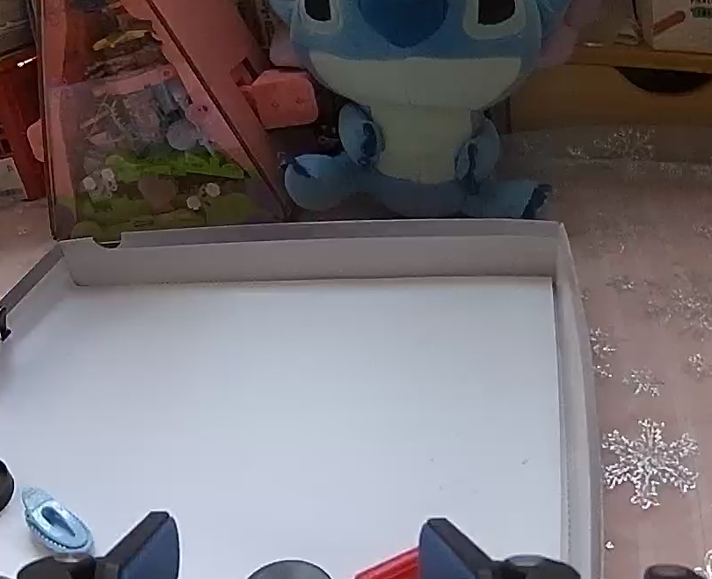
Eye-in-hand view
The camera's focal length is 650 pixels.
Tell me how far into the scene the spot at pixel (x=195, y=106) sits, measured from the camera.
Around 385 mm
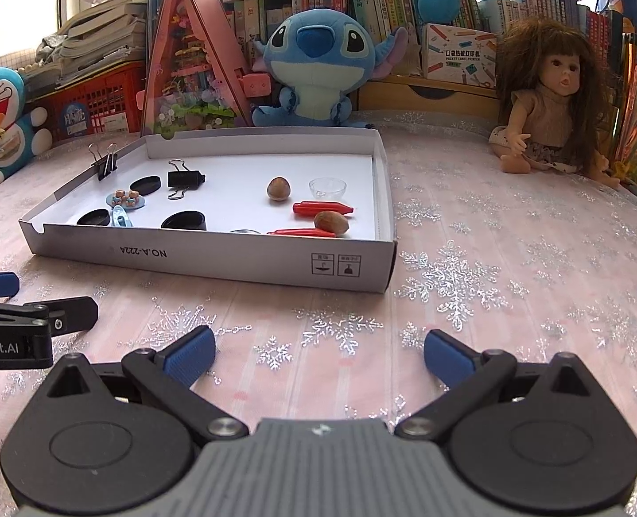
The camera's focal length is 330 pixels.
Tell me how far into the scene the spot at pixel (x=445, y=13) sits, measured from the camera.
Around 384 mm
